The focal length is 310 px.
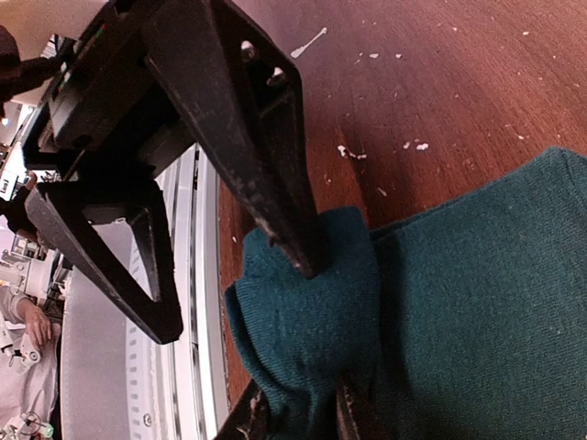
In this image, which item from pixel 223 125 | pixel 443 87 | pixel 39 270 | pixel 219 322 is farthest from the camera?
pixel 39 270

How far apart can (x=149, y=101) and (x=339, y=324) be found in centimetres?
9.8

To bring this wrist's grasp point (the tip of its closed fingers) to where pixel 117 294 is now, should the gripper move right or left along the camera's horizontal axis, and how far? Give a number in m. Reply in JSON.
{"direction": "left", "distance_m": 0.064}

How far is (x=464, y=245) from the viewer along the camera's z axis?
3.33 inches

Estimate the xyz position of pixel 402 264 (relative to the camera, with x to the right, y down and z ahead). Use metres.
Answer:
(0.034, 0.015, 0.096)

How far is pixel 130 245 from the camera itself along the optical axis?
284 millimetres

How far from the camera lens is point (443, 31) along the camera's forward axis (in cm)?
11.9

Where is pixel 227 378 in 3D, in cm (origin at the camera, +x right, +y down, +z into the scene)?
(-3.6, 8.2, 14.3)

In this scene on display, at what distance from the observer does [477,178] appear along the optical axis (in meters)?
0.09

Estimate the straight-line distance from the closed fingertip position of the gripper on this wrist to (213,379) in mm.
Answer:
81

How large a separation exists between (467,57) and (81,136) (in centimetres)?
15.2

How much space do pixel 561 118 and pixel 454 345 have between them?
0.08 metres

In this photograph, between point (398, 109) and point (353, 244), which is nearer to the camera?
point (353, 244)

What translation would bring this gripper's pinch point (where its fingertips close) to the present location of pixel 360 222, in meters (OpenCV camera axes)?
(0.018, -0.053, 0.004)

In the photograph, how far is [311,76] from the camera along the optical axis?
17.3 cm

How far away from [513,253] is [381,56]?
0.379 feet

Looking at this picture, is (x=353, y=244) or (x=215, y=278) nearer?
(x=353, y=244)

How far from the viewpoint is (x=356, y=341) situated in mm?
80

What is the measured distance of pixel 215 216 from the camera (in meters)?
0.19

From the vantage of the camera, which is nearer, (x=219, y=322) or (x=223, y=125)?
(x=223, y=125)

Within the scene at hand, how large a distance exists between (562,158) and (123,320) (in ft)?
1.06

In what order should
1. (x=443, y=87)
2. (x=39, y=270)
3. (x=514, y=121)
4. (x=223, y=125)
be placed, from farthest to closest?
(x=39, y=270)
(x=443, y=87)
(x=514, y=121)
(x=223, y=125)

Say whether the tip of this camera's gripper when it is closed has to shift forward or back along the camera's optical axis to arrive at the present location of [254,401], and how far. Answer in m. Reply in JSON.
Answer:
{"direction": "back", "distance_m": 0.021}

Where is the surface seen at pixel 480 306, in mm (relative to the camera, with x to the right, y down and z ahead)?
(52, 25, 76)

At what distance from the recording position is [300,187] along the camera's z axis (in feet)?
0.31

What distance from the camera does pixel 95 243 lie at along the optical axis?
96 mm

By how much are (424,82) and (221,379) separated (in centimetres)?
17.3
